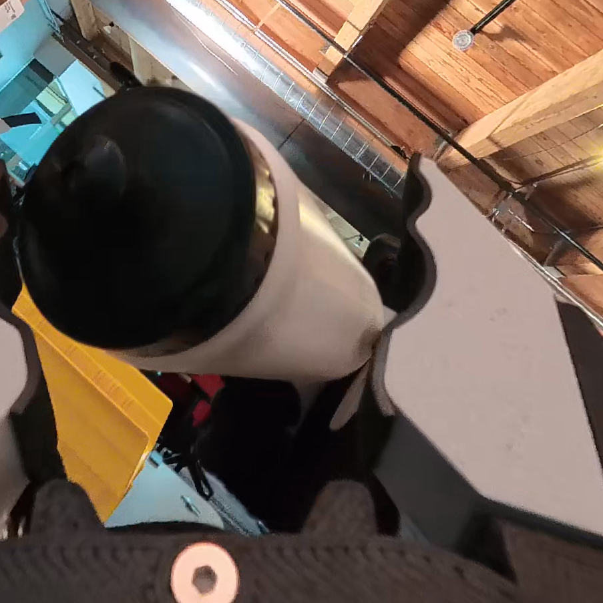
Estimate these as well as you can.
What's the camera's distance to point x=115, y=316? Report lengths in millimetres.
It's roughly 106mm from the lens.
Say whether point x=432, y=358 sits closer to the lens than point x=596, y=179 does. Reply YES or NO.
YES
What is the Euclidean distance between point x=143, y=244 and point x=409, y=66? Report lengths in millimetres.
My estimate is 4539mm.
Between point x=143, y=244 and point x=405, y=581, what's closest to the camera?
Point x=405, y=581.
